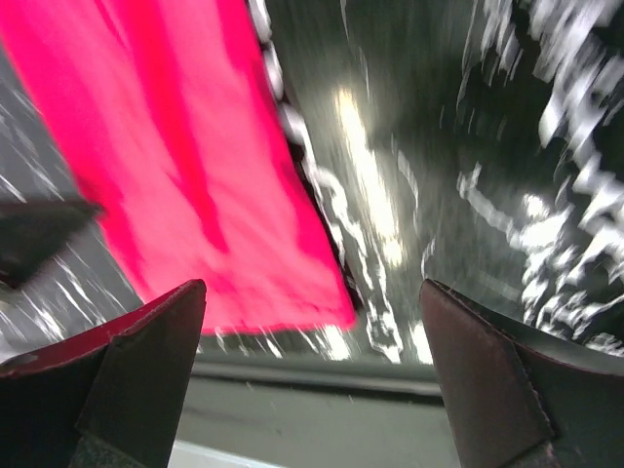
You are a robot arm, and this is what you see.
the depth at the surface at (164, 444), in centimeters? 10.8 centimeters.
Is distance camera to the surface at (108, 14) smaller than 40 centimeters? Yes.
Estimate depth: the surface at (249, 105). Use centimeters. 21.3 centimeters.
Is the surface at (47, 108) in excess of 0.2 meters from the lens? Yes.
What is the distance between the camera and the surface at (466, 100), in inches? 6.7 inches.
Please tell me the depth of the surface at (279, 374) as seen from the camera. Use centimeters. 33.8 centimeters.
